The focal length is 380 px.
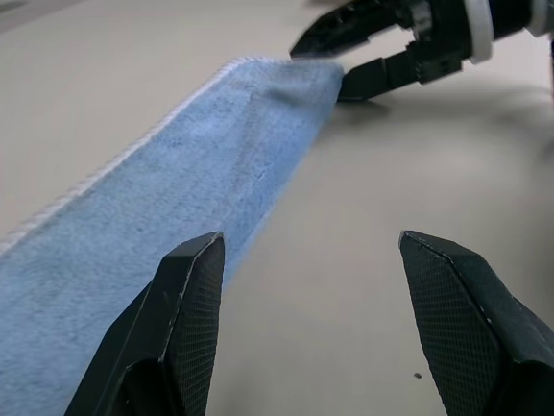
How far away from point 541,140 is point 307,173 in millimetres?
160

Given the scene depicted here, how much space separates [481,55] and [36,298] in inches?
10.75

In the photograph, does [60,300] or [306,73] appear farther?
[306,73]

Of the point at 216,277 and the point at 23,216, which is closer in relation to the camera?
the point at 216,277

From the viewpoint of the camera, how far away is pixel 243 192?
214mm

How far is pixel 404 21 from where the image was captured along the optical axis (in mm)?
233

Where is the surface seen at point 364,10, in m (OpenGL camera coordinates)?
(0.055, 0.124, -0.237)

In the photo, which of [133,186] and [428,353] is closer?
[428,353]

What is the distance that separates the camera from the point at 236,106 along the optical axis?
27.9 centimetres

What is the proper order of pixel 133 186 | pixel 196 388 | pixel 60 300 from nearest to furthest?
pixel 196 388 < pixel 60 300 < pixel 133 186

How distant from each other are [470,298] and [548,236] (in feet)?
0.524

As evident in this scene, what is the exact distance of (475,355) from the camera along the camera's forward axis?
65mm

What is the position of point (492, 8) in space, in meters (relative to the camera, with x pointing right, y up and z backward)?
(0.124, 0.115, -0.217)

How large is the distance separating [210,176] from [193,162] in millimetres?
19

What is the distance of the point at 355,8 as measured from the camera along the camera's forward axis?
24.0cm

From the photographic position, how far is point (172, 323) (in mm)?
64

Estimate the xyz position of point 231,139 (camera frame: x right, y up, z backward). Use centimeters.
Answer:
(-3.0, 4.5, -25.0)

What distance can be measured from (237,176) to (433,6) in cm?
15.1

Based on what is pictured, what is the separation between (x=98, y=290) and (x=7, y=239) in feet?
0.225

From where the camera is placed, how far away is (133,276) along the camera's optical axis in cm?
17.4

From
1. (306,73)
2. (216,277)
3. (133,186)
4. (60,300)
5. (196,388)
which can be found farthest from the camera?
(306,73)

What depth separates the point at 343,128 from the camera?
0.264 meters

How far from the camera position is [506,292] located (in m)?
0.067
